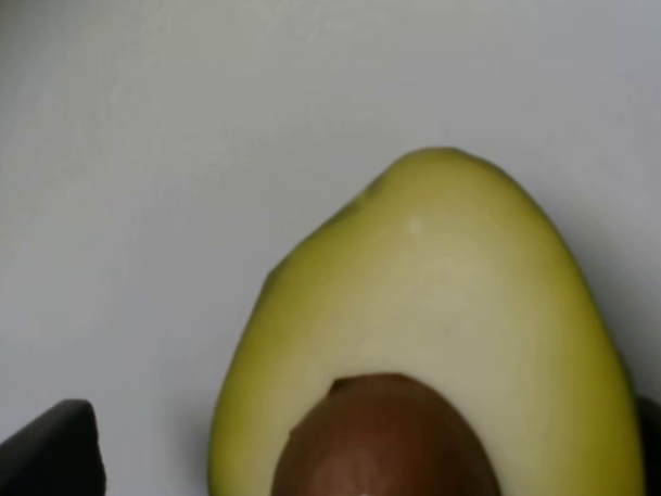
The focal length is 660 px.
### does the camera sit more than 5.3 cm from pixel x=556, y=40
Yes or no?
yes

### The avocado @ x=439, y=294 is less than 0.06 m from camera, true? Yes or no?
no

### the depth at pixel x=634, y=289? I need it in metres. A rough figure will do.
0.12 m

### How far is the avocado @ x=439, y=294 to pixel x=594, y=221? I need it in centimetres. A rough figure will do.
4 cm

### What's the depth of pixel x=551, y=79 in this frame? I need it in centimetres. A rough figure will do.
11 cm

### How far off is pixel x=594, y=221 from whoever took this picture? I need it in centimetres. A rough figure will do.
12 cm

